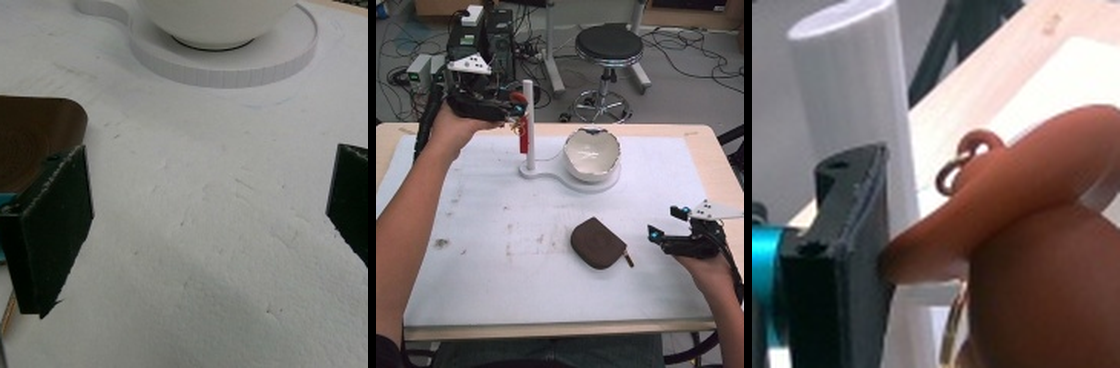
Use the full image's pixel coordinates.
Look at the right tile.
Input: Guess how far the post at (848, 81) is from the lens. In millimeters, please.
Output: 117 mm
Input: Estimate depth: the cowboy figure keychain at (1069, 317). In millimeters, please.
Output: 82 mm
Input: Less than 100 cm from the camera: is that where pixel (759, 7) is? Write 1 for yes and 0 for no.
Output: 0
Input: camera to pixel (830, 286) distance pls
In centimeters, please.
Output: 7.5 cm
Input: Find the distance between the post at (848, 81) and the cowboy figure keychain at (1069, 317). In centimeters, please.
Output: 5.9 cm
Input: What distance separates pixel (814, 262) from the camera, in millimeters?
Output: 74 mm
